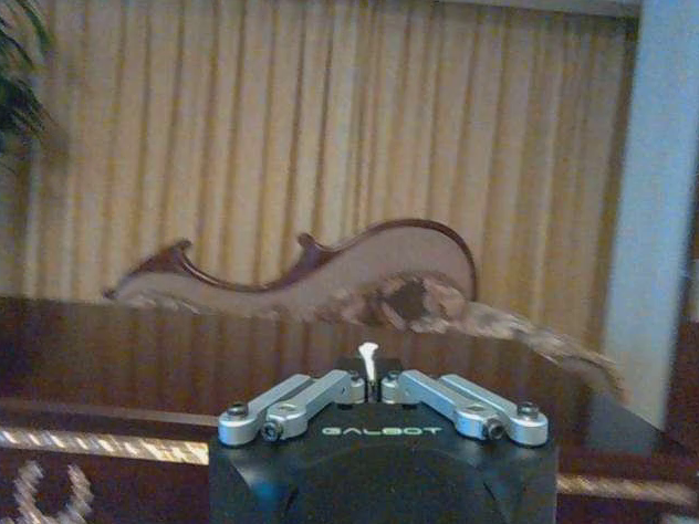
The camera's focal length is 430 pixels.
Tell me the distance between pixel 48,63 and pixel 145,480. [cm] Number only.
285.6

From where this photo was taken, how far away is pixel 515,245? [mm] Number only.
2551

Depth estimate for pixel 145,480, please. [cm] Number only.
38.6

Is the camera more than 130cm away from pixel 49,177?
yes

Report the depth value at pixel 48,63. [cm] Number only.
241.5

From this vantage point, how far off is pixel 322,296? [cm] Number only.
192.1

